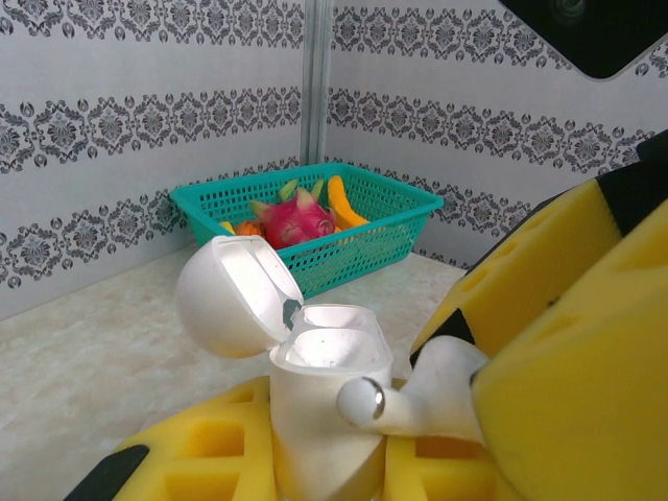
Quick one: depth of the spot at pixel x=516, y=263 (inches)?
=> ~3.6 inches
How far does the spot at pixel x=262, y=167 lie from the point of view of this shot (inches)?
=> ~30.0 inches
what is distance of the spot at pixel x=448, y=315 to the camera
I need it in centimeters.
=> ~9.1 centimeters
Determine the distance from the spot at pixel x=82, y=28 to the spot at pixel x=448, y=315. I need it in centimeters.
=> ~54.4 centimeters
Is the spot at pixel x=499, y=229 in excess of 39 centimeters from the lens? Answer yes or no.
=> Yes
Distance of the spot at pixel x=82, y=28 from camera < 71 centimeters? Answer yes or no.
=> Yes
